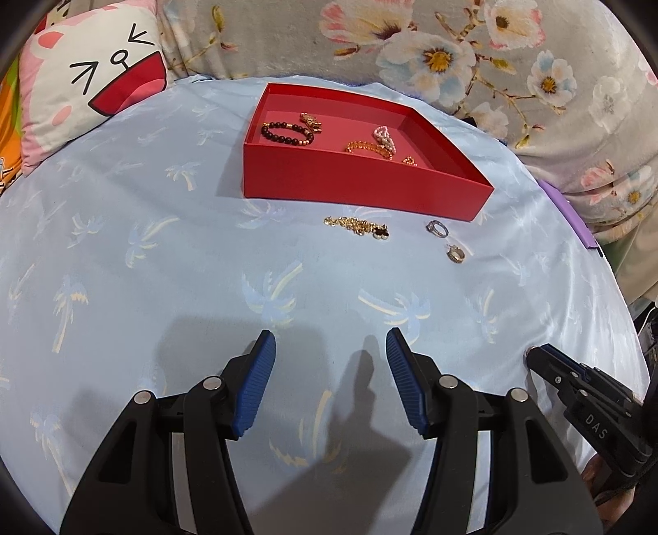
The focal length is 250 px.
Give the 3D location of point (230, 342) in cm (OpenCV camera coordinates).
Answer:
(-5.2, 3.9, 12.2)

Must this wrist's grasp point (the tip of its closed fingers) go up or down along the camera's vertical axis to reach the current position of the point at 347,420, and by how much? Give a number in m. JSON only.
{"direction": "down", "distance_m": 0.041}

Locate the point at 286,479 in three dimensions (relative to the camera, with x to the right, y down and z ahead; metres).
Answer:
(-0.020, 0.097, 0.084)

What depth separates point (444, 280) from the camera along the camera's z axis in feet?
0.603

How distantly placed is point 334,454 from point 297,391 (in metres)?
0.037

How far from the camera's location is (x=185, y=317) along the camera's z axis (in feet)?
0.403

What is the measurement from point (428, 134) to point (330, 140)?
0.150 m

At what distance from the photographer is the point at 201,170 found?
0.208 m

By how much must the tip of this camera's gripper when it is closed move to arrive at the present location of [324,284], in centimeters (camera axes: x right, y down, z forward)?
(-0.3, -2.4, 2.7)

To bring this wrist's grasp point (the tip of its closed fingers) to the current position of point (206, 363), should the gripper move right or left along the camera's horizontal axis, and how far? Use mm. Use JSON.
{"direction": "left", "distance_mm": 62}

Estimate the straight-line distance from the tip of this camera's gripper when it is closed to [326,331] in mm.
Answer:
8

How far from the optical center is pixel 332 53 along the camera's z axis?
0.393 metres

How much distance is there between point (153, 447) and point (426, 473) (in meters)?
0.127

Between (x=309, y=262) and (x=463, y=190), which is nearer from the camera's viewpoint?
(x=309, y=262)

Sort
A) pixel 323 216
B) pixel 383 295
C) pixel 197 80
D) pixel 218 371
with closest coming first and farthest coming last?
pixel 218 371, pixel 383 295, pixel 323 216, pixel 197 80

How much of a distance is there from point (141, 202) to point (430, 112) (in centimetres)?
51.9

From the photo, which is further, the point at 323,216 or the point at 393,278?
the point at 323,216

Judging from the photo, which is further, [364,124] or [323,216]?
[364,124]

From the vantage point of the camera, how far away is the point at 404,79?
1.424 ft

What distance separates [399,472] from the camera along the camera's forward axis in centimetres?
9.3

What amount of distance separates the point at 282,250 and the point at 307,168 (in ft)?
0.215

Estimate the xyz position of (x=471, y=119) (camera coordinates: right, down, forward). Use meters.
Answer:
(0.362, -0.375, 0.491)

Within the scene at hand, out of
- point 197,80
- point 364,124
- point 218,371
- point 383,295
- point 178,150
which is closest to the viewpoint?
point 218,371

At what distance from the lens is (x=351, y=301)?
0.154 metres

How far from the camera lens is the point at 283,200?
20.2 cm

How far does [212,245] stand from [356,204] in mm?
124

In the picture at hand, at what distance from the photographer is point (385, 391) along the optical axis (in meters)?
0.121
